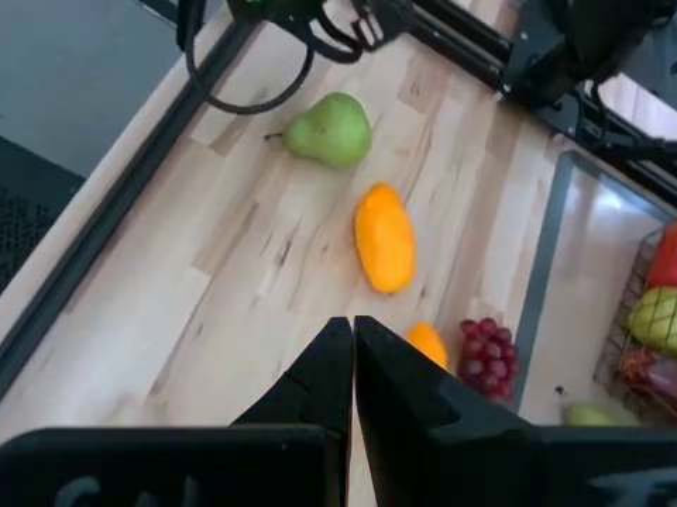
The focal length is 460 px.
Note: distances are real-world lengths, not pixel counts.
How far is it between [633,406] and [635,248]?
0.213 metres

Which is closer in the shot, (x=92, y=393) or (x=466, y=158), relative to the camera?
(x=92, y=393)

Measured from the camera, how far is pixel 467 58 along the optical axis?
61.8 cm

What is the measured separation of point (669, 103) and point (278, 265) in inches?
97.40

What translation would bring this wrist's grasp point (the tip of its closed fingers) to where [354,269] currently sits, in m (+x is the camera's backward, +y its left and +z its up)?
(-0.366, -0.013, 0.003)

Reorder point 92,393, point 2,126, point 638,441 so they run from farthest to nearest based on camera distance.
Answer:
1. point 2,126
2. point 92,393
3. point 638,441

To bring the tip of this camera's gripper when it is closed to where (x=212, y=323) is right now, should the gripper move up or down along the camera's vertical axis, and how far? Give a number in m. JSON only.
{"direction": "down", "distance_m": 0.043}

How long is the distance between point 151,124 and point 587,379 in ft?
1.817

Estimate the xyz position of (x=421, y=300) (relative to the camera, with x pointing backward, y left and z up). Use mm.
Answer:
(-494, -87, -51)

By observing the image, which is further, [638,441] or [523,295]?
[523,295]

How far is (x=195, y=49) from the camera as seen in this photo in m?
0.475

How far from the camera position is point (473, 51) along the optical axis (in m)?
0.624

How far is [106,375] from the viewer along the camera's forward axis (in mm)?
361

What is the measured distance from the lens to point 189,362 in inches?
15.30

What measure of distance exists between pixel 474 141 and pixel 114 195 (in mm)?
431

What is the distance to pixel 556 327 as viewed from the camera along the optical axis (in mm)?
551

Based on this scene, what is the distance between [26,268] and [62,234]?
39mm

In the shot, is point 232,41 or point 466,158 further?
point 466,158

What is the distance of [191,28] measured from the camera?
0.522m

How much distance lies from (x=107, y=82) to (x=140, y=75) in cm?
9.6

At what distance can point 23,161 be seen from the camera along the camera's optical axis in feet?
2.054

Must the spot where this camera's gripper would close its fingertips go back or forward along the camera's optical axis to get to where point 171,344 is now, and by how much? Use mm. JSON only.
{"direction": "forward", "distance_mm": 277}

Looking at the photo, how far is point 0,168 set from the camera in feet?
2.009

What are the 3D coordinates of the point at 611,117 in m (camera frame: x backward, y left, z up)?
(-0.674, -0.387, 0.194)

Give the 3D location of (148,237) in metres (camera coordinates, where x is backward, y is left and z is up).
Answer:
(-0.406, 0.173, 0.015)

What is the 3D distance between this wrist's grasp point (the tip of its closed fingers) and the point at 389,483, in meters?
0.039

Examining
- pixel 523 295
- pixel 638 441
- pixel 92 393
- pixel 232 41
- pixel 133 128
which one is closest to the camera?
pixel 638 441
